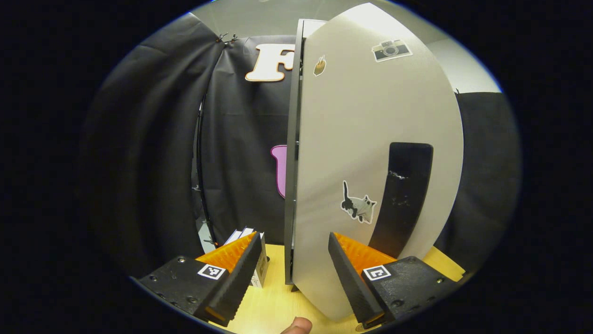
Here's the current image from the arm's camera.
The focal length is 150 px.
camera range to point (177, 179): 18.3 inches
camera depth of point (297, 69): 9.9 inches
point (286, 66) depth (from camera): 20.6 inches
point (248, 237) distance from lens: 4.8 inches
